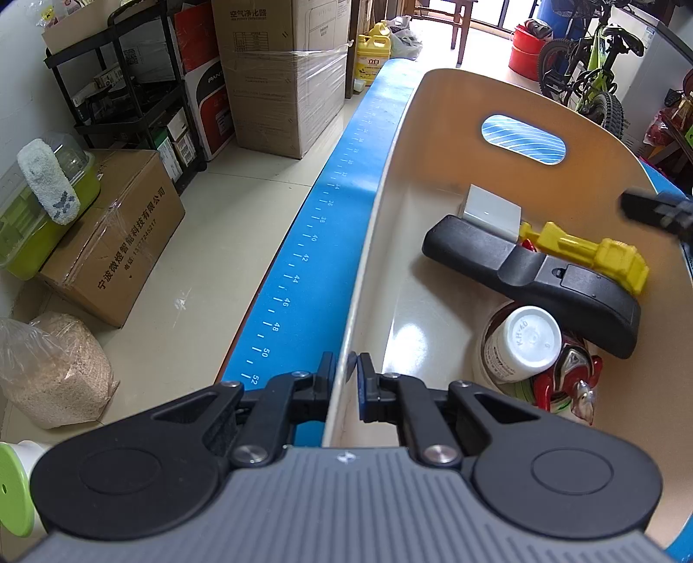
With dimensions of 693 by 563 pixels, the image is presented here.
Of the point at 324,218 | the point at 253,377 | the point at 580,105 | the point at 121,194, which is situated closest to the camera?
the point at 253,377

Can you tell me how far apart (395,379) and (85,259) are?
2.240 feet

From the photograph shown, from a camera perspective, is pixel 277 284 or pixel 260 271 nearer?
pixel 277 284

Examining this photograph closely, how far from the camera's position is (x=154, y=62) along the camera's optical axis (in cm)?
60.5

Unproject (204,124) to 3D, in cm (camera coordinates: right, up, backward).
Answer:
(-43.5, 48.1, -82.4)

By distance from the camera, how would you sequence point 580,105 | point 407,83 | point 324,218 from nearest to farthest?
point 324,218
point 407,83
point 580,105

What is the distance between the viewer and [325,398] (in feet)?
0.312

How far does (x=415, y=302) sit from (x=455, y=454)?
0.177 metres

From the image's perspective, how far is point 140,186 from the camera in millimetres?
615

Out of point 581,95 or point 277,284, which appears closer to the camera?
point 277,284

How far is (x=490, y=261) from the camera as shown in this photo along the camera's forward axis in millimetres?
199

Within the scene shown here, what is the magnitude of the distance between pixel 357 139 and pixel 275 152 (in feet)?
2.400

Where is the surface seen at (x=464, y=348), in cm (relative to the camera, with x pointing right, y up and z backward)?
(8.0, -4.5, -21.1)

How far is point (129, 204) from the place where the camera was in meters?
0.595

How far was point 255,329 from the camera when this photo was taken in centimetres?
21.5

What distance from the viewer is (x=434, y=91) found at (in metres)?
0.205

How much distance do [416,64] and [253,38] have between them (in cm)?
46.6

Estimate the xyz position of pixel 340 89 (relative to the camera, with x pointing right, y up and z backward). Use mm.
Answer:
(-29, 696, -1018)

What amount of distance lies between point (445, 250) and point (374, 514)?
19.3 cm

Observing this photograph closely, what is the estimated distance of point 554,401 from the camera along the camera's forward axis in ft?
0.503

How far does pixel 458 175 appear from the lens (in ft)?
0.884

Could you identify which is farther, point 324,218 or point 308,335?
point 324,218

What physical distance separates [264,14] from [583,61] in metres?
1.201
